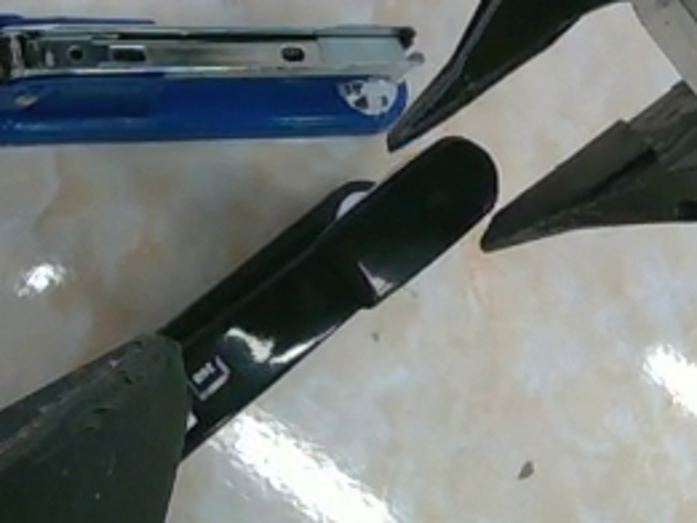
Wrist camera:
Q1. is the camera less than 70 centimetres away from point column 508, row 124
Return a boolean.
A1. true

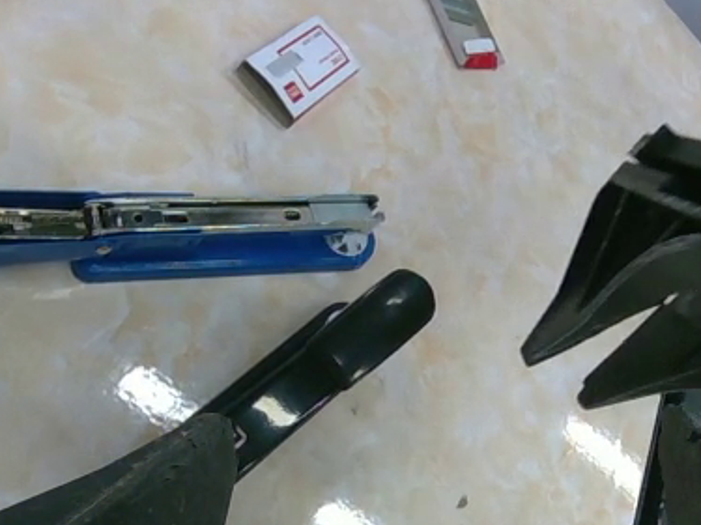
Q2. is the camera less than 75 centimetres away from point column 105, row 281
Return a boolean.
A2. true

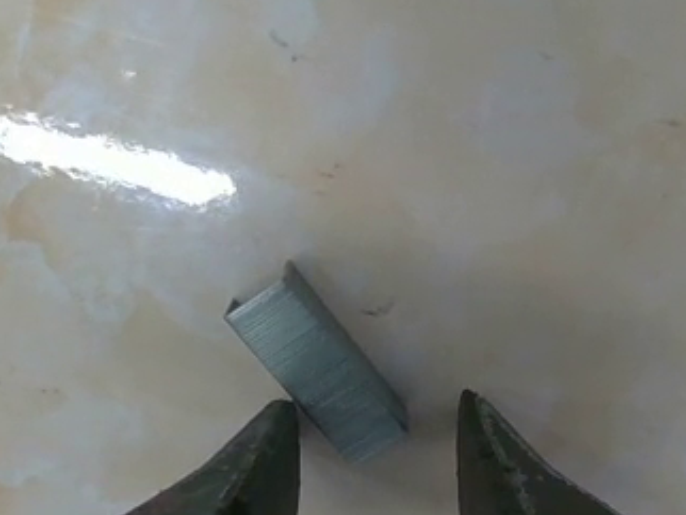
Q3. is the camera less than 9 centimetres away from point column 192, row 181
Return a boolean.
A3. false

